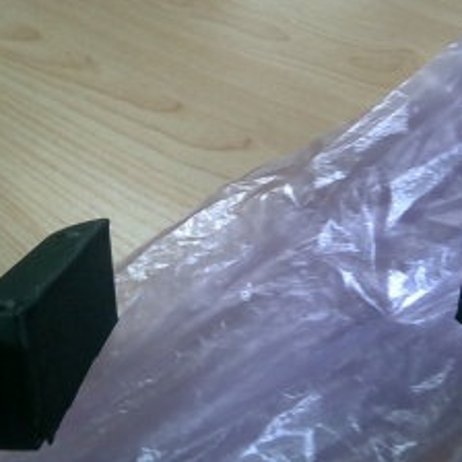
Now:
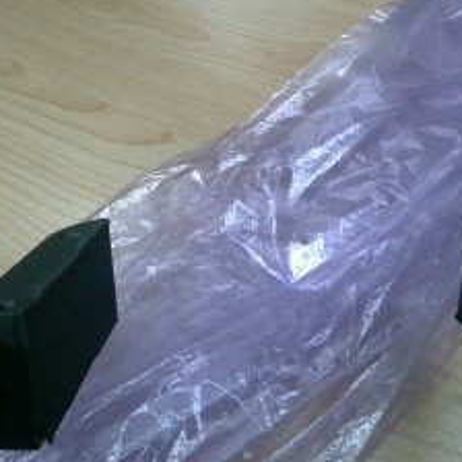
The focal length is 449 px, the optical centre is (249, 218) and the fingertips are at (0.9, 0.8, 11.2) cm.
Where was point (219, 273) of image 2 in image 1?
[315, 300]
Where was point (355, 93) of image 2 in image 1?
[461, 110]
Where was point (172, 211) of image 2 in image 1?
[262, 227]
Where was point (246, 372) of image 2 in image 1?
[357, 415]
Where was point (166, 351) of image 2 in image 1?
[270, 387]
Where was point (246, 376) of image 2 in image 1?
[358, 420]
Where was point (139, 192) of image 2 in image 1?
[224, 204]
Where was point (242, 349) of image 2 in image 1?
[348, 389]
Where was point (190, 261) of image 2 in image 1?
[284, 286]
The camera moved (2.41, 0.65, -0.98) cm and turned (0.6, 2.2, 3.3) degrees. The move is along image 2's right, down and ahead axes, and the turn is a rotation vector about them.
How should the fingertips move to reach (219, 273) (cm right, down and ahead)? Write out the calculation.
Match in image 1: (315, 300)
Lens distortion: small
Corrected for the turn = (315, 300) rotated by (-0.6, -2.2, -3.3) degrees = (302, 301)
Parallax in x = 302 − 219 = 83 px
Pixels from centre = 302 − 249 = 53 px
Depth = (focal length × move right − pixels from centre × move ahead) / parallax = (449 × 2.41 − 53 × (-0.98)) / 83 = (1082.09 − (-51.94)) / 83 = 1134.03 / 83 = 13.7 cm
Right of the camera = (x − centre x) × depth / focal length = (219 − 249) × 13.7 / 449 = -0.9 cm
Down from the camera = (y − centre y) × depth / focal length = (273 − 218) × 13.7 / 449 = 1.7 cm
Offset = (right, down, depth) − fingertips = (-0.9, 1.7, 13.7) − (0.9, 0.8, 11.2) = (-1.8, 0.9, 2.5) cm
Would closing now pinch that exact spot? no
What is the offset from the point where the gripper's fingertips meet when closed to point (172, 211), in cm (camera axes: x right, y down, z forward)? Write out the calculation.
Match in image 1: (262, 227)
Lens distortion: small
Corrected for the turn = (262, 227) rotated by (-0.6, -2.2, -3.3) degrees = (245, 231)
Parallax in x = 245 − 172 = 73 px
Pixels from centre = 245 − 249 = -4 px
Depth = (focal length × move right − pixels from centre × move ahead) / parallax = (449 × 2.41 − (-4) × (-0.98)) / 73 = (1082.09 − 3.92) / 73 = 1078.17 / 73 = 14.8 cm
Right of the camera = (x − centre x) × depth / focal length = (172 − 249) × 14.8 / 449 = -2.5 cm
Down from the camera = (y − centre y) × depth / focal length = (211 − 218) × 14.8 / 449 = -0.2 cm
Offset = (right, down, depth) − fingertips = (-2.5, -0.2, 14.8) − (0.9, 0.8, 11.2) = (-3.4, -1.0, 3.6) cm
Would closing now pinch that exact spot? no
